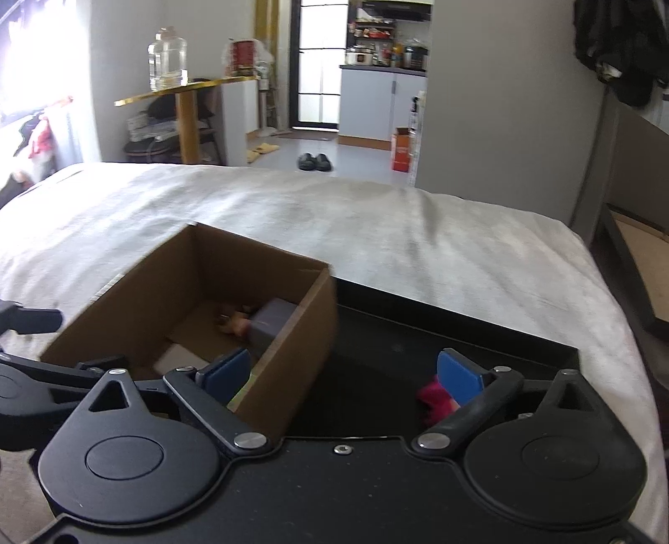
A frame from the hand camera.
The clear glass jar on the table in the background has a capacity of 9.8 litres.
Input: Of pixel 181,91 and the black tray near 418,335, which has the smaller depth?
Output: the black tray near 418,335
Input: State how much farther from the camera pixel 430,77 is than pixel 281,408. A rough figure will do.
Output: 961 millimeters
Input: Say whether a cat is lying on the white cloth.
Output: No, there is no cat.
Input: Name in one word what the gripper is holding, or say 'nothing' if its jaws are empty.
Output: Nothing
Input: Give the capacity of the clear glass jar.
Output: 9.8 litres
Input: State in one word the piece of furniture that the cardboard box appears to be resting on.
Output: Bed
Input: Estimate depth: pixel 440,77. A rough figure will do.
Output: 1127 millimeters
